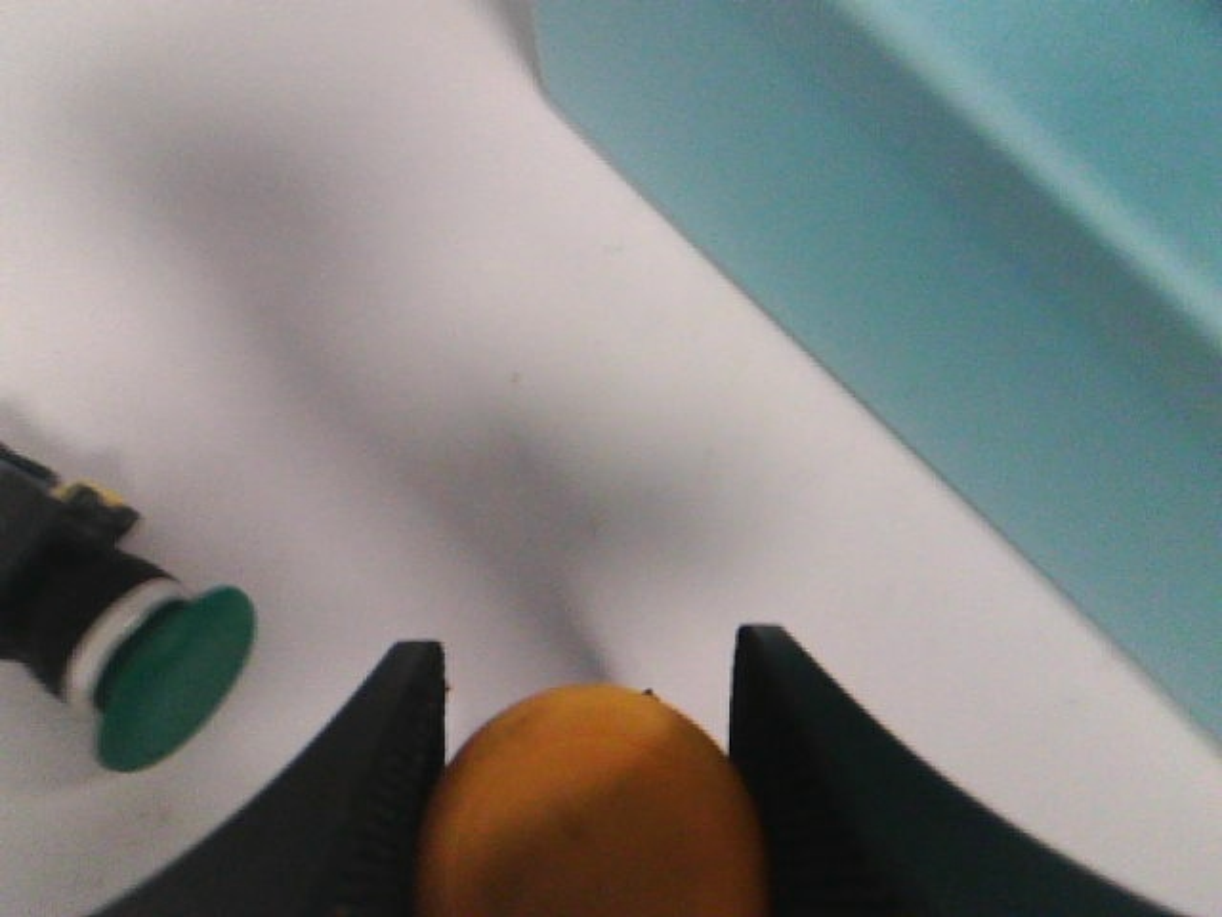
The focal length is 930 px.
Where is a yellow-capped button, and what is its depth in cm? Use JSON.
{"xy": [596, 805], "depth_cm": 9.7}
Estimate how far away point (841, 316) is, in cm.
20.3
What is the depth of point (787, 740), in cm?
8.9
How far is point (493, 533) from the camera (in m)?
0.209
